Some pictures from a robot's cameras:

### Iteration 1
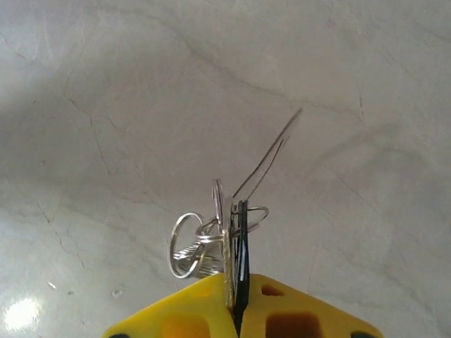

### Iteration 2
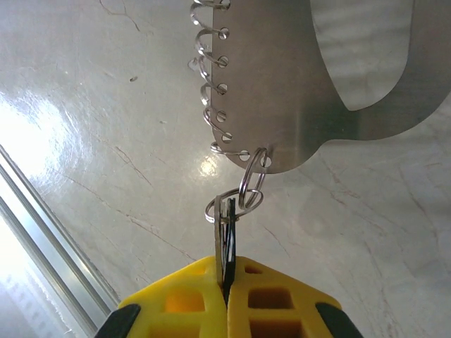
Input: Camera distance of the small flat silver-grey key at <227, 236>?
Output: 7.9 centimeters.
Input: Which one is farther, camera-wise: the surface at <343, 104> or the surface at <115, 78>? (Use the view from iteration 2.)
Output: The surface at <115, 78>.
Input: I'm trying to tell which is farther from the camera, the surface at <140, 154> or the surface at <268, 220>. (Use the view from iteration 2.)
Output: The surface at <140, 154>.
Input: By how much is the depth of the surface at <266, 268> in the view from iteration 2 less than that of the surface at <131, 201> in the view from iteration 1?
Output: 23.6 centimeters.
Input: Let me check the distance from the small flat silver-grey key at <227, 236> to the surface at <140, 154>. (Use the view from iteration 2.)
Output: 9.5 centimeters.
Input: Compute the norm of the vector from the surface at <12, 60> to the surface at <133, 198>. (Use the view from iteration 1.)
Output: 18.5 centimeters.
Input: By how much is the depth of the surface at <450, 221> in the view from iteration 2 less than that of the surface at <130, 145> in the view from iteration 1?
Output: 22.8 centimeters.
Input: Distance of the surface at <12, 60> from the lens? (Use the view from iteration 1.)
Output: 34.3 centimeters.
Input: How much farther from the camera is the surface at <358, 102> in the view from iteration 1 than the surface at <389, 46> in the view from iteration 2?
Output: 23.8 centimeters.
